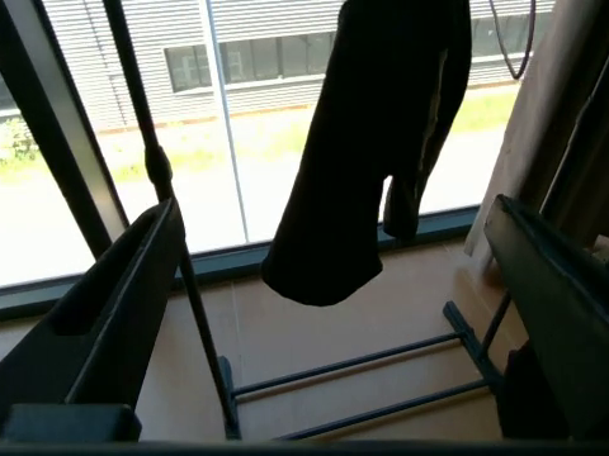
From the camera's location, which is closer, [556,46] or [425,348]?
[556,46]

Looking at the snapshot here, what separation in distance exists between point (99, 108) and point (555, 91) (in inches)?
47.82

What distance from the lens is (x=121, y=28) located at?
449mm

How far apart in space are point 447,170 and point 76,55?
4.096 ft

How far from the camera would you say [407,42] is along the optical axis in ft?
1.50

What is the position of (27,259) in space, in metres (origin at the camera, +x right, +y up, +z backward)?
(-0.932, -0.105, -1.386)

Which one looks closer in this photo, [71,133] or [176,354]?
[71,133]

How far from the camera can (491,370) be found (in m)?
1.22

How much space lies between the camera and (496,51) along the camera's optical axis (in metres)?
1.25

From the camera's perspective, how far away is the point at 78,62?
3.469 ft

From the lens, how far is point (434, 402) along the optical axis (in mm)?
1185

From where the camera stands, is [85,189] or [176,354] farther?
[176,354]

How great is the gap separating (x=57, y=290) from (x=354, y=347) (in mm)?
1032

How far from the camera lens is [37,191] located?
1226 mm

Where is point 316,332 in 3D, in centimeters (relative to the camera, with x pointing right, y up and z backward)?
(4.1, -34.7, -136.5)

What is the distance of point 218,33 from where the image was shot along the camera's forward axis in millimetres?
1083

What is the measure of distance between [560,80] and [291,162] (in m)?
0.80

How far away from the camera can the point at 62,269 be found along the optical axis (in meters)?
1.45

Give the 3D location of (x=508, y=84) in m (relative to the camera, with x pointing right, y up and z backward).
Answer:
(0.670, 0.474, -1.346)

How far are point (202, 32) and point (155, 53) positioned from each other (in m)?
0.14

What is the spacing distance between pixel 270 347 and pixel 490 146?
3.499 feet
